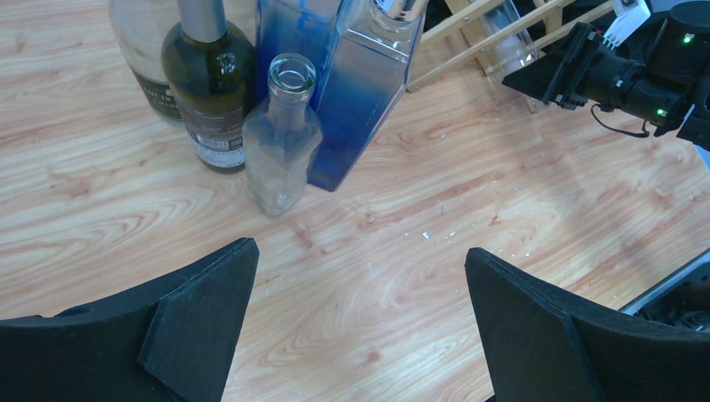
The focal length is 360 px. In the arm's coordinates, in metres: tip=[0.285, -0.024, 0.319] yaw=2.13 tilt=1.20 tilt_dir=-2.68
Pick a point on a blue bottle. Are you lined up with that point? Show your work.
Blue bottle: at (380, 24)
Going straight down, the gripper lands at: (299, 297)
Offset right in the image ≈ 0.016 m
Offset up in the image ≈ 0.147 m
Image right, in the arm's axes = (cos(yaw), sin(yaw)) = (cos(2.13), sin(2.13)) = (-0.531, 0.848)
Image up, in the arm's axes = (-sin(yaw), cos(yaw)) = (-0.848, -0.531)
Move = offset right × image right + offset up × image up = 0.016 × (-0.531, 0.848) + 0.147 × (-0.848, -0.531) = (-0.133, -0.064) m
Target = tip + move = (0.285, -0.024) + (-0.133, -0.064) = (0.152, -0.088) m
Length of the move = √((-0.133)² + (-0.064)²) = 0.148 m
Lined up (within 0.02 m)? 0.148 ≥ 0.02, so no
